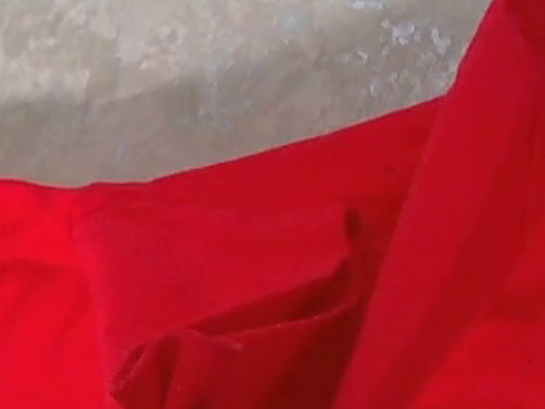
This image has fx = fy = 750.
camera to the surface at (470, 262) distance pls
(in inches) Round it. 9
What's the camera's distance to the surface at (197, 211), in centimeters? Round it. 29
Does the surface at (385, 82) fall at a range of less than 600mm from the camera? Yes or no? yes
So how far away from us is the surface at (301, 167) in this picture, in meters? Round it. 0.28
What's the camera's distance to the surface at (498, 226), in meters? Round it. 0.23
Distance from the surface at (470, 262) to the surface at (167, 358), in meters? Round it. 0.15
